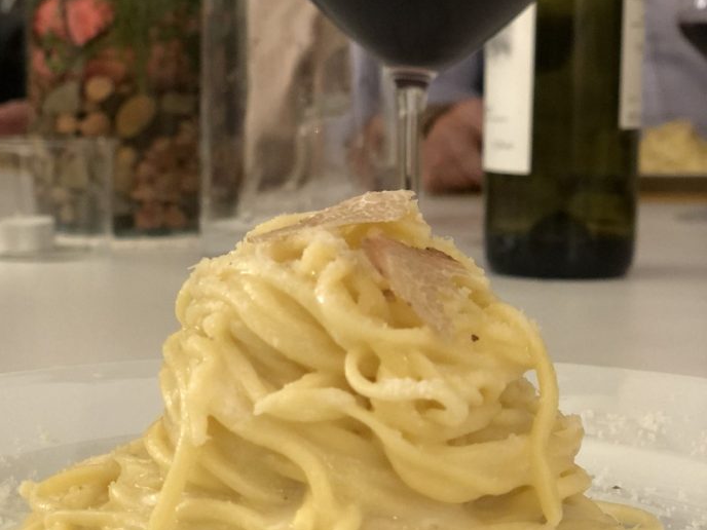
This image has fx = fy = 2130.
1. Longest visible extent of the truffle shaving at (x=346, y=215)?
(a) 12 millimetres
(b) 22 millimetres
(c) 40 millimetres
(c) 40 millimetres
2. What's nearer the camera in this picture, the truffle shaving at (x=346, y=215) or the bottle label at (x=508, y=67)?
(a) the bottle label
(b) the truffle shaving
(b) the truffle shaving
